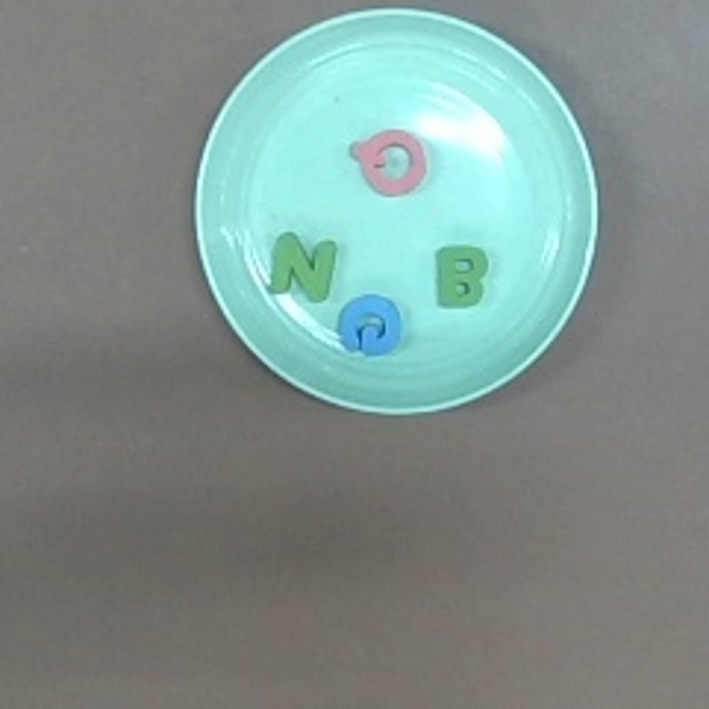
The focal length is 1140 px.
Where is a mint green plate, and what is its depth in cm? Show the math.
Location: (392, 189)
Opposite edges: (397, 10), (397, 413)
Apparent size = 413 - 10 = 403 px
Physical size: about 19.9 cm
Distance = focal length * physical size / apparent size = 1140 * 19.9 / 403 = 56.3 cm
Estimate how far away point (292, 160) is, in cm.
57.9
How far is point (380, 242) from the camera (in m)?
0.585
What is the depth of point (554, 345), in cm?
59.6
